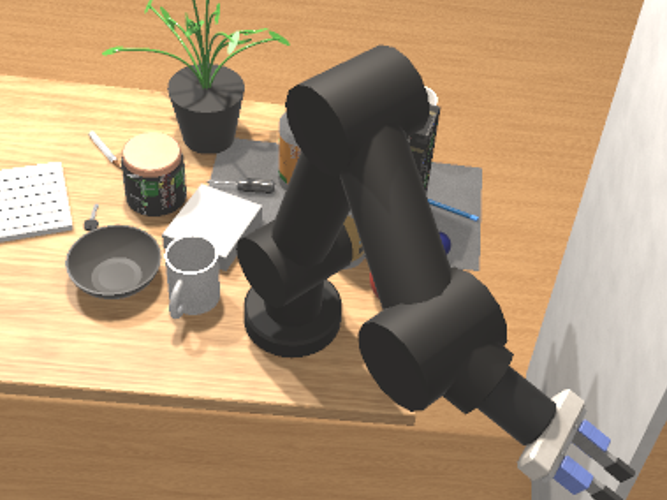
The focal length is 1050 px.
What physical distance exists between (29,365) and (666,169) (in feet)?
2.787

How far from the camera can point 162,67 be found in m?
2.859

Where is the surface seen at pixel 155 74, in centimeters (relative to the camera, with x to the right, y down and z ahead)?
(-46.7, -46.5, 283.8)

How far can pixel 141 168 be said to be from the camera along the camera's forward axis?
1.481m

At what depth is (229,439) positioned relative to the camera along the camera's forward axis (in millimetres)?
2130

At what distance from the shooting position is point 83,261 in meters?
1.472

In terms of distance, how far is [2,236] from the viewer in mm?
1499

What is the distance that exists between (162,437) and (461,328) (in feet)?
4.173

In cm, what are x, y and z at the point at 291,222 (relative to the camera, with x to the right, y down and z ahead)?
(-4.7, -3.2, 121.7)

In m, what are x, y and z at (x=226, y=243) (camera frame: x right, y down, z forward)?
(-0.147, -0.009, 1.483)

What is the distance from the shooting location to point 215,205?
5.018 ft

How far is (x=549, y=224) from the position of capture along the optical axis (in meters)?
2.550

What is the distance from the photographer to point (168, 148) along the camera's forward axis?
59.39 inches

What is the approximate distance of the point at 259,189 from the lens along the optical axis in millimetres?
1579
